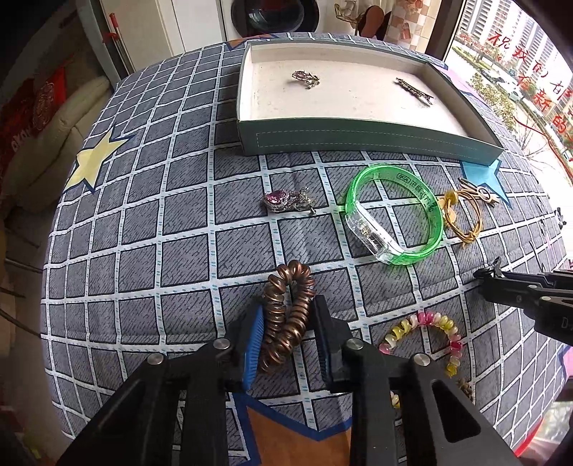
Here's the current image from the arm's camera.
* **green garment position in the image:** Not in the image.
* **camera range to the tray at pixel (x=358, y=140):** 6.3 in.
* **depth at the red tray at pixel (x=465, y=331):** Can't see any red tray.
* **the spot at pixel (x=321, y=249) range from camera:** 5.5 in.
